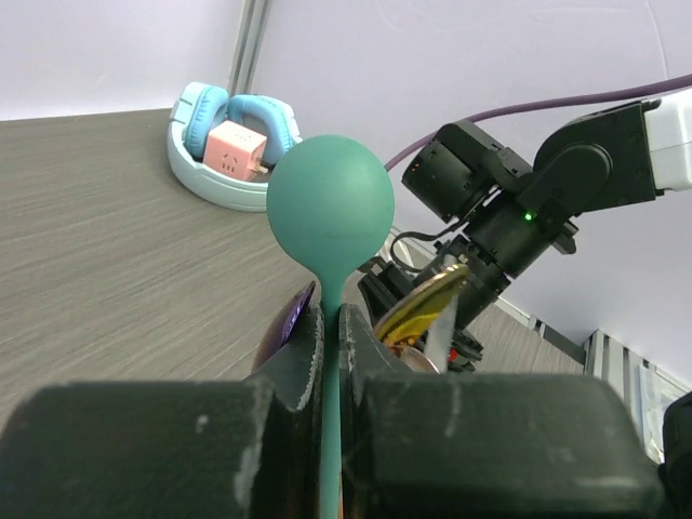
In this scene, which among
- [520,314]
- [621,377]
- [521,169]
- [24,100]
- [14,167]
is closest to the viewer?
[521,169]

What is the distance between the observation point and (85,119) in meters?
0.554

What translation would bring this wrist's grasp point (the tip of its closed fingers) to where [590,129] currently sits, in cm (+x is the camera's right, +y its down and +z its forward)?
(15.1, -9.8, 10.4)

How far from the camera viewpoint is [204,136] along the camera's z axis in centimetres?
53.2

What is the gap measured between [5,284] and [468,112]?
1.887ft

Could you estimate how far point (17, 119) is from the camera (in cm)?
50.0

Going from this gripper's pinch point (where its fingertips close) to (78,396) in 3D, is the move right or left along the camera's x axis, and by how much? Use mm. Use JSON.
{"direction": "left", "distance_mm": 18}

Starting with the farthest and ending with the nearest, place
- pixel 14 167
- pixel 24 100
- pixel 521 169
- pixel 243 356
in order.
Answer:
pixel 24 100 > pixel 14 167 > pixel 243 356 > pixel 521 169

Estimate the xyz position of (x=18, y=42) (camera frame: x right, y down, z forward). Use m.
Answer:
(-0.360, -0.241, 0.462)

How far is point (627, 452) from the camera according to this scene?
0.100ft

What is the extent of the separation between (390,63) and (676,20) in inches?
13.64

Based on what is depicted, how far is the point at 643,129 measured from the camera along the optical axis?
24.0 centimetres

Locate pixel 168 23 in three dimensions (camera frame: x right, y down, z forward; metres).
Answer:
(-0.254, -0.339, 0.596)

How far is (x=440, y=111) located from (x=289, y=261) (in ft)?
1.100

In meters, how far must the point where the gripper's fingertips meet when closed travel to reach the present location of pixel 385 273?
0.196

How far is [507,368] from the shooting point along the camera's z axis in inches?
18.91

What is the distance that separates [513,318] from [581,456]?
0.579m

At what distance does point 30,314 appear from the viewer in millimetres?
319

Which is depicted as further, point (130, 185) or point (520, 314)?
point (520, 314)

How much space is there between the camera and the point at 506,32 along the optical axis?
1.806ft

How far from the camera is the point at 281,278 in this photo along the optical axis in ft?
1.500

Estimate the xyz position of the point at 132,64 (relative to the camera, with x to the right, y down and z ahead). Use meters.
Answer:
(-0.299, -0.275, 0.585)

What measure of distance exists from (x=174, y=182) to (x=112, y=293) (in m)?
0.201

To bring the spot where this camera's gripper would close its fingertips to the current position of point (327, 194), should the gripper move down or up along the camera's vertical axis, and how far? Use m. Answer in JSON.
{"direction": "up", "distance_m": 0.039}

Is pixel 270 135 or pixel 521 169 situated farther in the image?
pixel 270 135

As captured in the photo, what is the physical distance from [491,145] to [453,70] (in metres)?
0.346

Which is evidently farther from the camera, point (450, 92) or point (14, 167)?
point (450, 92)
